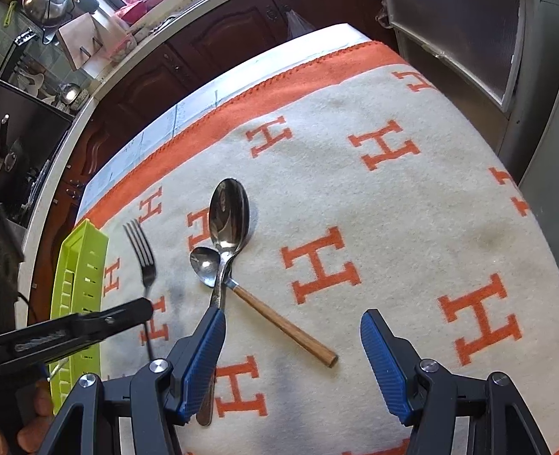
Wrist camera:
From where the picture was taken, the spot at column 155, row 237 is about 278 mm away.
From where the picture was taken, the spot at column 436, row 121 is about 184 mm away.
From where the picture was taken, the spot at column 320, row 154 is about 220 mm away.
From where the picture was taken, the spot at column 296, row 415 is about 140 mm away.
From where the picture was taken, the spot at column 279, row 177 is about 231 mm away.
From where the picture was taken, the spot at column 258, row 228 is about 216 mm away.
Straight-line distance, the spot at column 155, row 237 to the spot at column 320, row 154: 201 mm.
